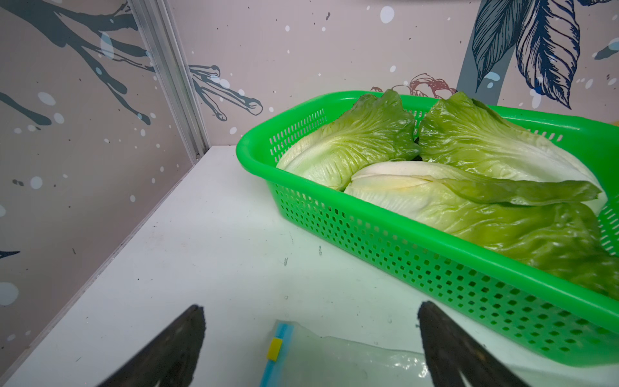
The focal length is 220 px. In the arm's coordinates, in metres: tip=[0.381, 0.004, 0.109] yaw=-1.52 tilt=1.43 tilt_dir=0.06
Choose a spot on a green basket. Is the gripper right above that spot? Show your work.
Green basket: pixel (553, 316)
Spot straight below the gripper: below the picture
Gap right in the picture ≈ 0.143 m
Gap up in the picture ≈ 0.015 m
Picture right, in the arm's axes = (cos(yaw), sin(yaw)) = (cos(-1.52), sin(-1.52)) = (0.051, -0.999)
Picture up, in the arm's axes = (-sin(yaw), cos(yaw)) = (0.999, 0.051)
Move = gap right · picture right + gap up · picture up = 0.143 · (0.051, -0.999) + 0.015 · (0.999, 0.051) = (0.022, -0.142) m
Target = tip + move = (0.381, 0.004) + (0.022, -0.142) = (0.403, -0.138) m
Length of the move = √(0.022² + (-0.142)²) = 0.144 m
Lined up (within 0.02 m)? 0.144 ≥ 0.02, so no
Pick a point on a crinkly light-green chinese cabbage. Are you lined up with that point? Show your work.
Crinkly light-green chinese cabbage: pixel (368, 137)
Spot straight below the gripper: below the picture
Gap right in the picture ≈ 0.067 m
Gap up in the picture ≈ 0.178 m
Picture right, in the arm's axes = (cos(yaw), sin(yaw)) = (cos(-1.52), sin(-1.52)) = (0.051, -0.999)
Picture up, in the arm's axes = (-sin(yaw), cos(yaw)) = (0.999, 0.051)
Move = gap right · picture right + gap up · picture up = 0.067 · (0.051, -0.999) + 0.178 · (0.999, 0.051) = (0.181, -0.058) m
Target = tip + move = (0.381, 0.004) + (0.181, -0.058) = (0.562, -0.054) m
Length of the move = √(0.181² + (-0.058)²) = 0.190 m
Lined up (within 0.02 m)? 0.190 ≥ 0.02, so no
